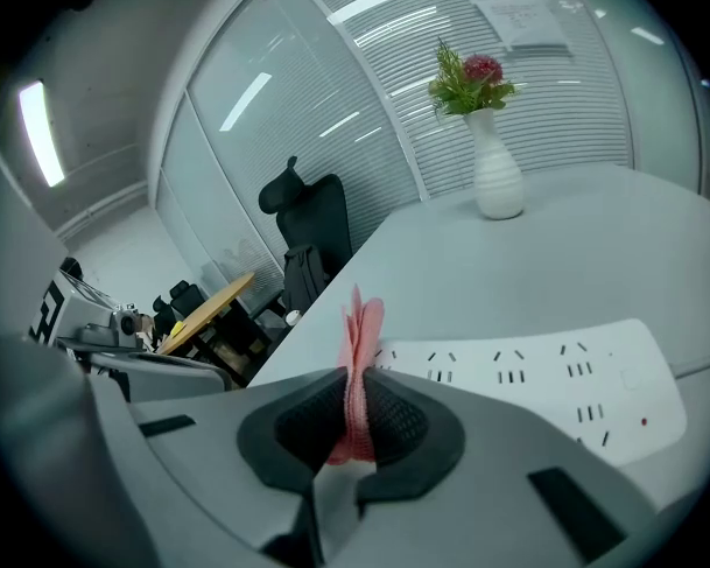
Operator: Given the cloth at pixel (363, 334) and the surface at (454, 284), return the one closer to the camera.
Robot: the cloth at pixel (363, 334)
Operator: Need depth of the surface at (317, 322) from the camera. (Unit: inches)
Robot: 10.6 inches
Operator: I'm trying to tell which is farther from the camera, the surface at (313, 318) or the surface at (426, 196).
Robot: the surface at (426, 196)
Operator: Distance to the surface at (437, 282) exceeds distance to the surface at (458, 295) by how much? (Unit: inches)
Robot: 1.4 inches
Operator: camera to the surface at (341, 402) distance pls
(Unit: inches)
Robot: 3.7 inches
